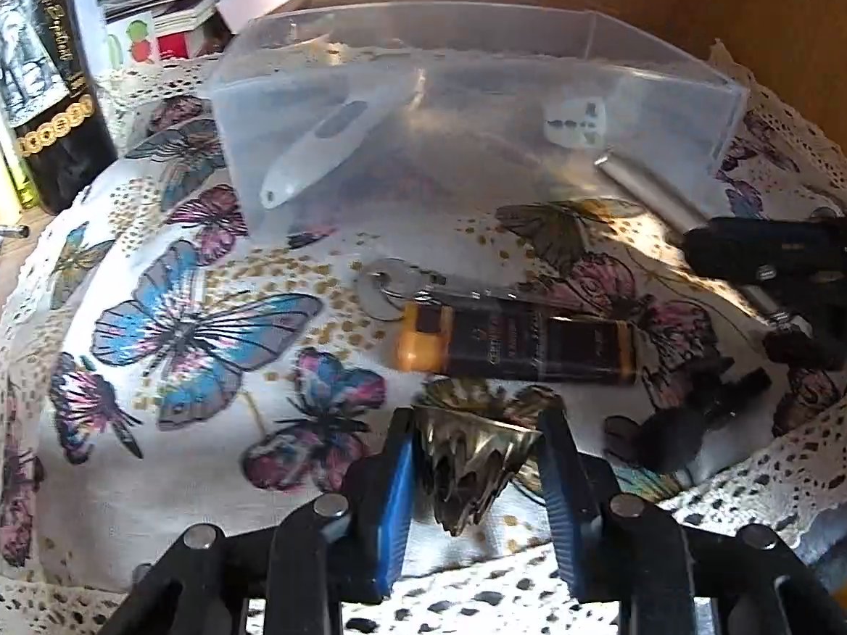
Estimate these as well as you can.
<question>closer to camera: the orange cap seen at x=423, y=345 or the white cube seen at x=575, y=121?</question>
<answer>orange cap</answer>
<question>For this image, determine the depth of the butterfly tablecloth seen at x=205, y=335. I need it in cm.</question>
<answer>14.0</answer>
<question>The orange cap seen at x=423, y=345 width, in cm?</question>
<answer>1.6</answer>
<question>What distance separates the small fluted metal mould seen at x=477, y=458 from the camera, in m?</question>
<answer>0.104</answer>
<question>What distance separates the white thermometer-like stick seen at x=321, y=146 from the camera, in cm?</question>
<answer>15.4</answer>
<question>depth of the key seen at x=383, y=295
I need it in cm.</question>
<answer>16.1</answer>
